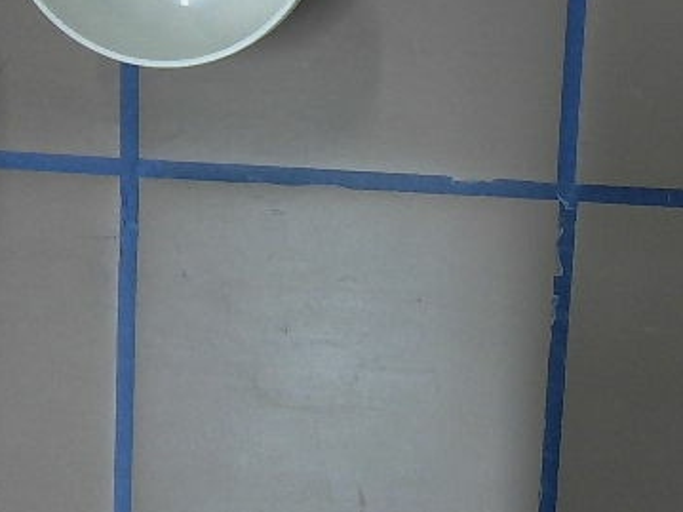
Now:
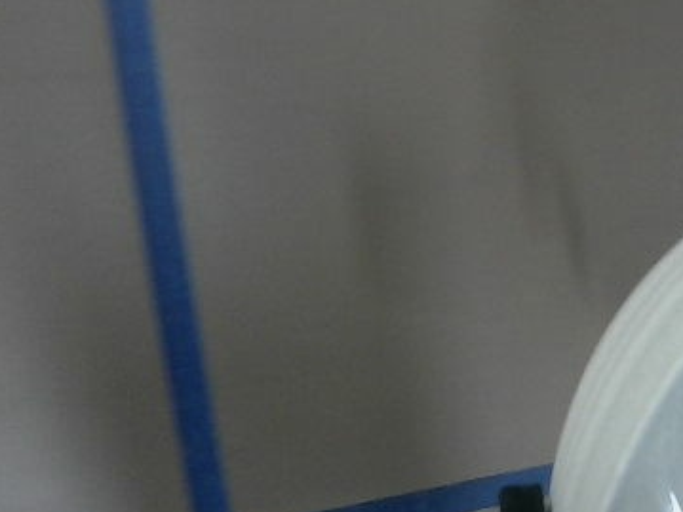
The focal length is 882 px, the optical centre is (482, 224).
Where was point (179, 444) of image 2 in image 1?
[562, 132]
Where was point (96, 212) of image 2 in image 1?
[556, 10]
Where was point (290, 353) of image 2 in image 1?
[625, 98]
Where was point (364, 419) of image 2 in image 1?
[652, 142]
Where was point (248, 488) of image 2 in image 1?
[588, 164]
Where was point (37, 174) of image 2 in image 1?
out of view
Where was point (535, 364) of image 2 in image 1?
out of view
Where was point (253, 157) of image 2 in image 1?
out of view
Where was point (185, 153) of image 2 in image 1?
out of view
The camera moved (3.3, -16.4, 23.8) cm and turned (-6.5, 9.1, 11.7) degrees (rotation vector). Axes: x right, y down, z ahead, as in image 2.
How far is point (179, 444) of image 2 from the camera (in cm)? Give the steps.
In image 1: (562, 132)
Lens distortion: small
Corrected for the turn = (562, 132) rotated by (6.5, -9.1, -11.7) degrees = (392, 29)
Shift in y = 29 - 444 = -415 px
Pixels from centre = 29 - 224 = -195 px
Depth = (focal length * move down - pixels from centre * move ahead) / shift = (882 * (-16.4) - (-195) * 23.8) / (-415) = (-14464.8 - (-4641)) / (-415) = -9823.8 / (-415) = 23.7 cm
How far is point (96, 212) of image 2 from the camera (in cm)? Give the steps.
In image 1: (556, 10)
Lens distortion: small
Corrected for the turn = (556, 10) rotated by (6.5, -9.1, -11.7) degrees = (359, -96)
Shift in y = -96 - 212 = -308 px
Pixels from centre = -96 - 224 = -320 px
Depth = (focal length * move down - pixels from centre * move ahead) / shift = (882 * (-16.4) - (-320) * 23.8) / (-308) = (-14464.8 - (-7616)) / (-308) = -6848.8 / (-308) = 22.2 cm
